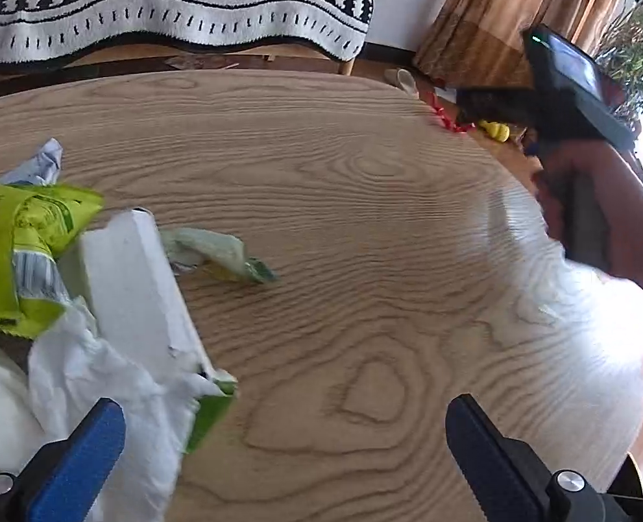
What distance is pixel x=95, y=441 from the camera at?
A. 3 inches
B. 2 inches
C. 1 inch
A. 3 inches
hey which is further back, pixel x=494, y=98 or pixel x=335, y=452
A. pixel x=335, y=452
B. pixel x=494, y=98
B. pixel x=494, y=98
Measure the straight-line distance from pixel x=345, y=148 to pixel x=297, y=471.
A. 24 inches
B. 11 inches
B. 11 inches
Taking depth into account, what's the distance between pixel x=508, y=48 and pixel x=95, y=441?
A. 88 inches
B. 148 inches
A. 88 inches
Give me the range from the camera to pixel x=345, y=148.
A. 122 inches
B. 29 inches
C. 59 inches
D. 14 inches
D. 14 inches
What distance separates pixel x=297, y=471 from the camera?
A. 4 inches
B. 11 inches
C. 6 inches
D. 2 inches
C. 6 inches
